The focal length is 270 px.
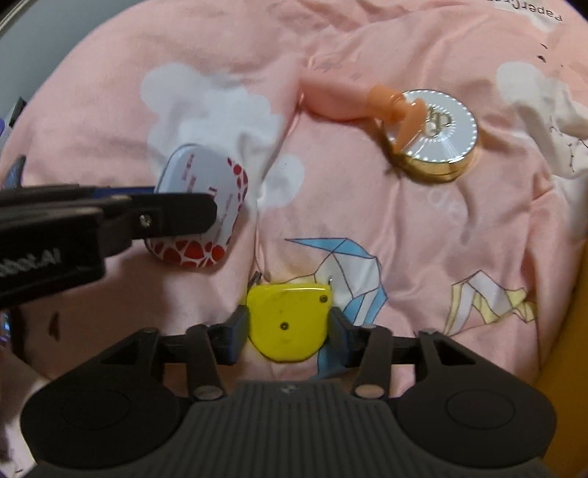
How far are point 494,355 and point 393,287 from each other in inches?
3.18

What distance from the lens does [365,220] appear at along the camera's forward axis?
171 millimetres

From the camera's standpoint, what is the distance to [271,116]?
0.609ft

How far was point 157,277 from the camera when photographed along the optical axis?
0.125 meters

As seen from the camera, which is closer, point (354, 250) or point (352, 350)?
point (352, 350)

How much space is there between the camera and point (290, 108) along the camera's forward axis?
0.644ft

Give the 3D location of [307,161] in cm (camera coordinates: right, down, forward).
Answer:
(1.3, -5.9, 18.3)

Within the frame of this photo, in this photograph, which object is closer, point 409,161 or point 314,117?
point 409,161

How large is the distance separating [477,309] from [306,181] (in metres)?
0.137

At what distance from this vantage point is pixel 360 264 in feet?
0.546

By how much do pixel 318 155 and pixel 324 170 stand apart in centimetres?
1.4

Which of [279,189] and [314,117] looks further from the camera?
[314,117]

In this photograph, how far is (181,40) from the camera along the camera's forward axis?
0.511 ft

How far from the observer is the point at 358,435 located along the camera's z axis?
0.042 m

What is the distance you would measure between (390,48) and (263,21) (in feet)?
0.388

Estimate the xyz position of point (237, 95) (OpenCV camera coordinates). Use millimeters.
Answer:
(-38, -113, 182)

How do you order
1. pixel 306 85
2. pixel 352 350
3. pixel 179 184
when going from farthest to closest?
pixel 306 85
pixel 179 184
pixel 352 350

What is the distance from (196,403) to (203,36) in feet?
0.774

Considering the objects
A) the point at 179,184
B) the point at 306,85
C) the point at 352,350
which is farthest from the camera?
the point at 306,85

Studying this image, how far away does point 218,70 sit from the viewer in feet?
0.570

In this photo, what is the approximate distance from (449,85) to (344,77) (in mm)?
94

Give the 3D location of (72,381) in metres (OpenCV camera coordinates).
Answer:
(-0.055, 0.034, 0.048)

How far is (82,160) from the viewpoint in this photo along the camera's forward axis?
11.8cm
